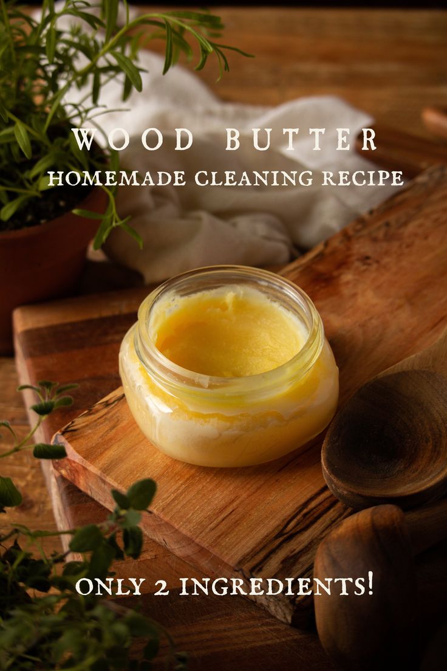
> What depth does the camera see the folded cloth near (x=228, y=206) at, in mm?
647 mm
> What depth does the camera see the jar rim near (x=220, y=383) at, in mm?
469 mm
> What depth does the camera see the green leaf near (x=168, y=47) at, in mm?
495 mm
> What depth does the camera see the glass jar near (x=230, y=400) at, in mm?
472 mm
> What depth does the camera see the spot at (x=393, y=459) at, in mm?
478 mm
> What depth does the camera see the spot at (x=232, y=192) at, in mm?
648 mm
